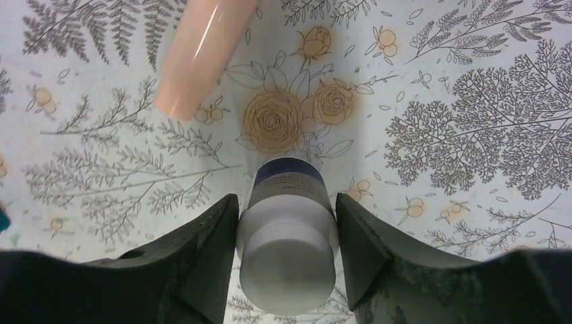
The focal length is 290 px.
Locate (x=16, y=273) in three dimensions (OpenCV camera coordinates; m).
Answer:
(-0.031, 0.012, 0.033)

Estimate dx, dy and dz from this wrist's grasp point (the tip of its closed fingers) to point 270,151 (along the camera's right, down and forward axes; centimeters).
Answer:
(-1.2, -2.8, 5.2)

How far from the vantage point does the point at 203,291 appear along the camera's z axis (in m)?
0.09

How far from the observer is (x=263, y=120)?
19.6 centimetres

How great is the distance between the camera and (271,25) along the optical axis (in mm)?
180

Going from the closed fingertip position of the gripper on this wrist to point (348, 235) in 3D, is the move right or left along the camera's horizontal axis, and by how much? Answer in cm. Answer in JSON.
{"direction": "right", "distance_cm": 2.5}

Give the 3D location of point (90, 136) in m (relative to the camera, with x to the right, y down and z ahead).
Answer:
(-0.136, -0.020, 0.198)

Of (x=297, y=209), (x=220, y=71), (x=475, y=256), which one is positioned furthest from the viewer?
(x=475, y=256)

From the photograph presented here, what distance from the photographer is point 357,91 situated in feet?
0.62

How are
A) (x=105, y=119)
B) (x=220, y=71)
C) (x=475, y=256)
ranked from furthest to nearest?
(x=475, y=256) → (x=105, y=119) → (x=220, y=71)

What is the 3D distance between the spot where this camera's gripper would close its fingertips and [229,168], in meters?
0.07

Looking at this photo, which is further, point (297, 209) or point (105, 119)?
point (105, 119)

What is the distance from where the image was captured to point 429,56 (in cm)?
18.5

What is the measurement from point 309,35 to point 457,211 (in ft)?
0.53

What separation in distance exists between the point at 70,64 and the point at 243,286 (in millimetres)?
181

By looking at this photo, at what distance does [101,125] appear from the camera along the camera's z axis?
0.20 meters

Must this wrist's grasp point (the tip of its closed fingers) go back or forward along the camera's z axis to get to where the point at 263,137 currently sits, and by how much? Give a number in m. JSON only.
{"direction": "forward", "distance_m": 0.049}

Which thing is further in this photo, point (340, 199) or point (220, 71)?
point (220, 71)

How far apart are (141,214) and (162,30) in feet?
0.42

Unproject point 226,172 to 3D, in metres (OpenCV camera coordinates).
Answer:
(-0.044, 0.005, 0.205)

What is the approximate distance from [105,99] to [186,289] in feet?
0.55

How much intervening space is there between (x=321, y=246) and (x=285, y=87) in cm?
11.4

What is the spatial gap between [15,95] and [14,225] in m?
0.10

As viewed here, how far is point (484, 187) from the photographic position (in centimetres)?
20.8

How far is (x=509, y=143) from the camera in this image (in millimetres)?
199

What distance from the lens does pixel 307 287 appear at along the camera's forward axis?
11.5 centimetres
